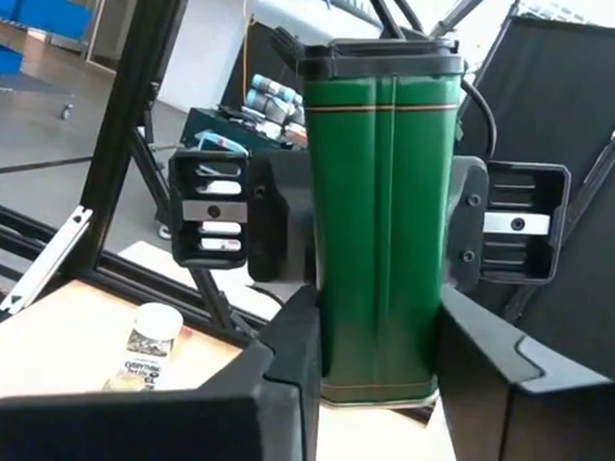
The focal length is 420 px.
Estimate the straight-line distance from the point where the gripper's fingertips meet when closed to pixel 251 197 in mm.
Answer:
93

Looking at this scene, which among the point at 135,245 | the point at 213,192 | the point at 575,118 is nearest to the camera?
the point at 213,192

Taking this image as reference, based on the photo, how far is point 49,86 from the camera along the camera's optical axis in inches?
147.46

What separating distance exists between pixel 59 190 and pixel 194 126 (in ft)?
3.13

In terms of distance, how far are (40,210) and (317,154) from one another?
2.54 meters

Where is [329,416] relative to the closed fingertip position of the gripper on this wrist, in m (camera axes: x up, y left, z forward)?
(-0.231, -0.013, 0.445)

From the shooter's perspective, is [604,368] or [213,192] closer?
[213,192]

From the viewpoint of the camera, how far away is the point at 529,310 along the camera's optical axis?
120.1 centimetres

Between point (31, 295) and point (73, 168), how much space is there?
8.834 feet

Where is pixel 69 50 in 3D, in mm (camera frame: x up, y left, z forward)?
(2066, 2718, 4926)

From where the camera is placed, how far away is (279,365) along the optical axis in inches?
2.60

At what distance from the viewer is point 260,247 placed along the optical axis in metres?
0.19

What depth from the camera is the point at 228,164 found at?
197mm

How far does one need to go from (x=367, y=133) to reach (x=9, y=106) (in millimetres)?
4279

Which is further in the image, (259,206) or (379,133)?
(259,206)

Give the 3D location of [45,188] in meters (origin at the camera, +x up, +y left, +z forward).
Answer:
(0.237, 1.490, 2.457)

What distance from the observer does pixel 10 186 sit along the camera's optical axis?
7.566 ft

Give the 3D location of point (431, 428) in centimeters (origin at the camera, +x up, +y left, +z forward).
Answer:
(-29.5, -18.4, 60.4)

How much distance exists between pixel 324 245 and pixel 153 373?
398 millimetres

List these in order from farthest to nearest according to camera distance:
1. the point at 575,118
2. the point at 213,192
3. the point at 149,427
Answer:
the point at 575,118
the point at 213,192
the point at 149,427

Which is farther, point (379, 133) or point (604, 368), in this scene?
point (604, 368)

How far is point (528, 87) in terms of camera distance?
4.188ft

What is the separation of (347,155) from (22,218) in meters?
0.71

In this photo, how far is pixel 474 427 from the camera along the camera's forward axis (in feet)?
0.23

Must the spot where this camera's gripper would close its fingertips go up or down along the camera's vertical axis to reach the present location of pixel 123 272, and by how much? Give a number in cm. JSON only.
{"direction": "down", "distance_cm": 4.4}

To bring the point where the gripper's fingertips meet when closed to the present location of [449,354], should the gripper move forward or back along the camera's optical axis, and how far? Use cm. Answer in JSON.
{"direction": "back", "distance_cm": 2.7}

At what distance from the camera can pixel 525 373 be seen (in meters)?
0.06
